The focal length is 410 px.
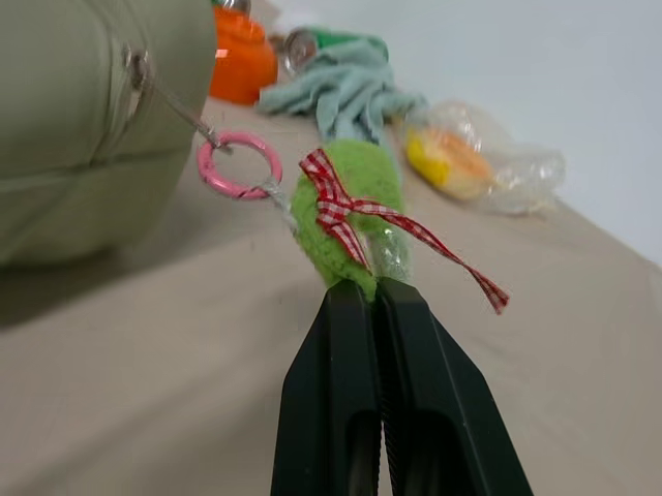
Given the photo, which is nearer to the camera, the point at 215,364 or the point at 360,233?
the point at 360,233

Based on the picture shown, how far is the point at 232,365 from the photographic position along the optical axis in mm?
198

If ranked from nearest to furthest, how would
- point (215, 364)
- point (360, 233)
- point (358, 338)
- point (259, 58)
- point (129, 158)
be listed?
point (358, 338), point (360, 233), point (129, 158), point (215, 364), point (259, 58)

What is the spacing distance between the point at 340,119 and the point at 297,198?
312mm

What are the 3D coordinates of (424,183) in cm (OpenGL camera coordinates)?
(9.8, 6.5, -42.8)

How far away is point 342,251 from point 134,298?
0.144m

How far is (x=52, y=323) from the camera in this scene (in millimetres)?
174

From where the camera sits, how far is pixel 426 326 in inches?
2.93

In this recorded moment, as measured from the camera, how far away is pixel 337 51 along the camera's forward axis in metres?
0.460

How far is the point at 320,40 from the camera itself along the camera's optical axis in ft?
1.539

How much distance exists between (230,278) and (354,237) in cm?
15.0

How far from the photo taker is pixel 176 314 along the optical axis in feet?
0.668

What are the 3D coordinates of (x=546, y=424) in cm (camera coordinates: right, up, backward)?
(13.5, -11.2, -25.4)

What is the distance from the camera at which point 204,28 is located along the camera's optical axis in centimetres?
14.9

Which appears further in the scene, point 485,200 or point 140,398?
point 485,200

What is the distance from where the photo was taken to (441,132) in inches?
17.41

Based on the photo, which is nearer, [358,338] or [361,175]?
[358,338]

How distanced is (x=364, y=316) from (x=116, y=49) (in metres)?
0.111

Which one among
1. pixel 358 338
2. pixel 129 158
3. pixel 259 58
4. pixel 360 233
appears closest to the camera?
pixel 358 338

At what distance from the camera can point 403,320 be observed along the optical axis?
0.246 ft

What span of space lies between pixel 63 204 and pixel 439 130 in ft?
1.264

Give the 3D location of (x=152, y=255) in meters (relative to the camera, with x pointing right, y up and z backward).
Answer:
(-0.097, -0.006, -0.222)

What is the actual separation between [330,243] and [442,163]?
345mm
